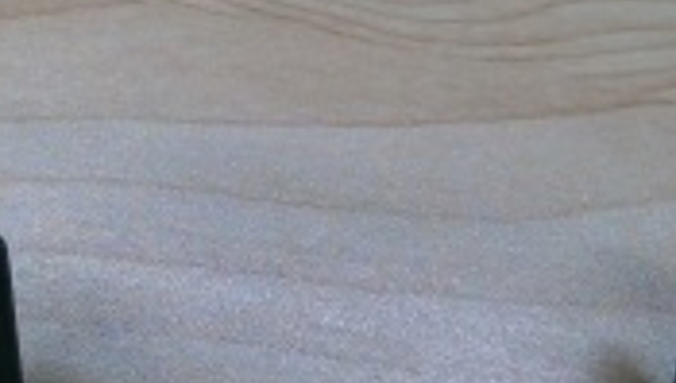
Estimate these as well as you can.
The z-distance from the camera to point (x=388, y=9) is 0.134 m.
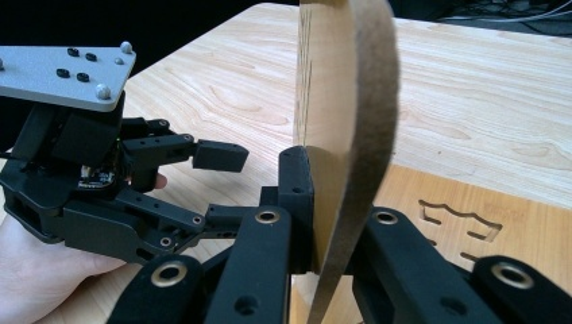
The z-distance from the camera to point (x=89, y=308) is 0.199 m.
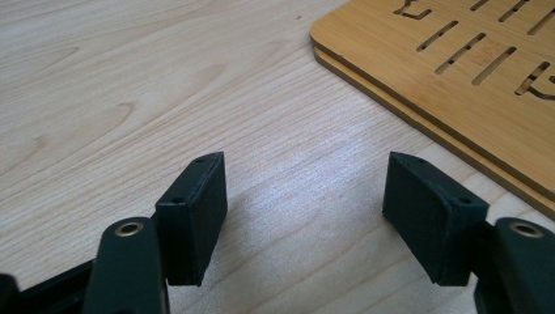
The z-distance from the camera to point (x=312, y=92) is 0.140 m.
